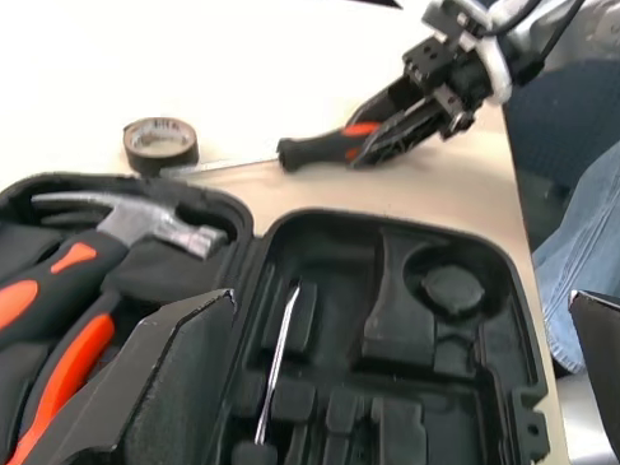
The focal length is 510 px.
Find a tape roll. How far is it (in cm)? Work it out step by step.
Pixel: (158, 143)
Endpoints: (126, 155), (195, 132)
Apparent span = √((195 - 126)² + (155 - 132)²) = 73 px
True span ≈ 4.9 cm
Depth = focal length × true span / apparent span = 510 × 4.9 / 73 = 34.2 cm
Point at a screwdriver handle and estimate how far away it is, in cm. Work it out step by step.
Pixel: (340, 145)
Endpoints: (279, 158), (364, 141)
Apparent span = √((364 - 279)² + (158 - 141)²) = 87 px
True span ≈ 6.2 cm
Depth = focal length × true span / apparent span = 510 × 6.2 / 87 = 36.3 cm
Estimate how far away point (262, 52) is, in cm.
46.6
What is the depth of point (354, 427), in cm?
20.9
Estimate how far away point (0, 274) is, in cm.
23.9
